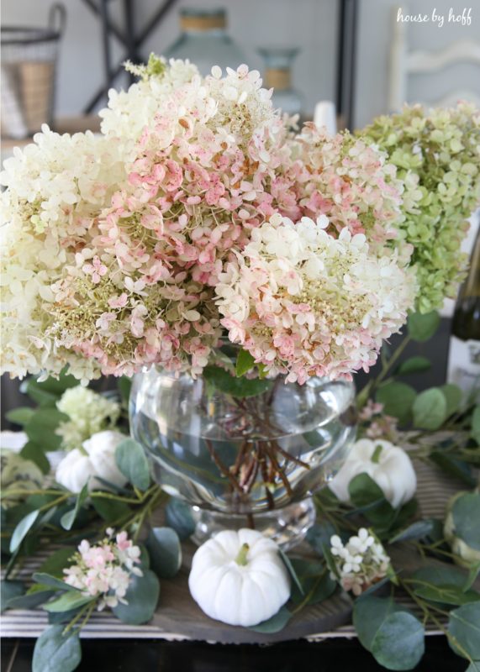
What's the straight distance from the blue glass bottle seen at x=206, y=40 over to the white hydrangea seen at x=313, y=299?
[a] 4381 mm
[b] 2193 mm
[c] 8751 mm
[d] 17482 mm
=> b
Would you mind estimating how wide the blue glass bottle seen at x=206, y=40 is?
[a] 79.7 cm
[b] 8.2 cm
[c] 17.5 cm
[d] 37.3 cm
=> c
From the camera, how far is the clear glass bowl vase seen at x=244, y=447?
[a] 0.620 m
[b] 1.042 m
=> b
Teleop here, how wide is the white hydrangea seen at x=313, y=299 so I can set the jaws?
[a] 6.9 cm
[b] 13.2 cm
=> b
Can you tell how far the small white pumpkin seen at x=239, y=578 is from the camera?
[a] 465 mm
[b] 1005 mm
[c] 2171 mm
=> b
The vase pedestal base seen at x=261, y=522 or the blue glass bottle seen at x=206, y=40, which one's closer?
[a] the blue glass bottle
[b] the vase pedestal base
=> b
